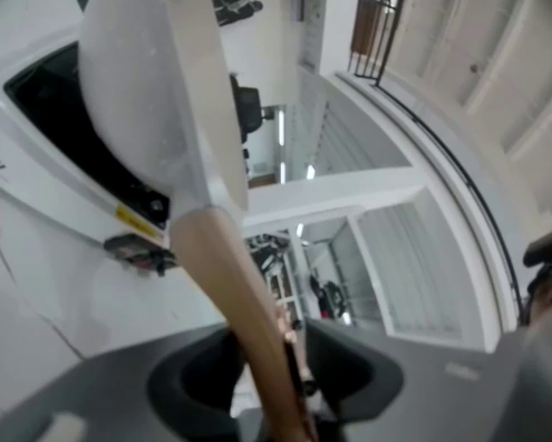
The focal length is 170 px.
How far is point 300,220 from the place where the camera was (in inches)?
44.92

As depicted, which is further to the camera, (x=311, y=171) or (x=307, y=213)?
(x=311, y=171)

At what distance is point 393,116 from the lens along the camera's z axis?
1576 millimetres

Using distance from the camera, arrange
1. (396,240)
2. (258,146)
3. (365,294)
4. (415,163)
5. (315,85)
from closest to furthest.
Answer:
(365,294)
(415,163)
(396,240)
(315,85)
(258,146)

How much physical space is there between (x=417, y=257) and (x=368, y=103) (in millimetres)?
1985

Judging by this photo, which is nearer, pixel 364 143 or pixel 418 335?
pixel 418 335

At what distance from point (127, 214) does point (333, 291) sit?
1.059 metres

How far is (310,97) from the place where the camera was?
124.15 inches

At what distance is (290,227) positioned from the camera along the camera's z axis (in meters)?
1.091

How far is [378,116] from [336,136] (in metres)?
1.214

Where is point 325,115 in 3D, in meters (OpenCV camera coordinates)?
(0.938, -2.050, 2.957)

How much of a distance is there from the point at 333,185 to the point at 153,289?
1114mm

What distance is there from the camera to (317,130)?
10.603 ft

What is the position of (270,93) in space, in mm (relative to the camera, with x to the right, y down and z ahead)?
(-121, -2977, 3467)

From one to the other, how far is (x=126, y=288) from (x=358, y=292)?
4.514 feet

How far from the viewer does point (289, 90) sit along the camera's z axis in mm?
3518

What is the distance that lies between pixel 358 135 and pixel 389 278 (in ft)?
6.864

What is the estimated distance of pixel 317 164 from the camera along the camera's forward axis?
3.948 meters

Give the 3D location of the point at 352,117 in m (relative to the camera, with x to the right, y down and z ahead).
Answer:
(1.033, -1.419, 2.020)

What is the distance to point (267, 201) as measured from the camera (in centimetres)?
104.9

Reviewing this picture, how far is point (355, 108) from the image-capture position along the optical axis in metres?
1.852

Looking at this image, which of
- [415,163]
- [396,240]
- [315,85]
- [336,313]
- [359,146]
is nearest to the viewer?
[336,313]

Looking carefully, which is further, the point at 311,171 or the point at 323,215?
the point at 311,171
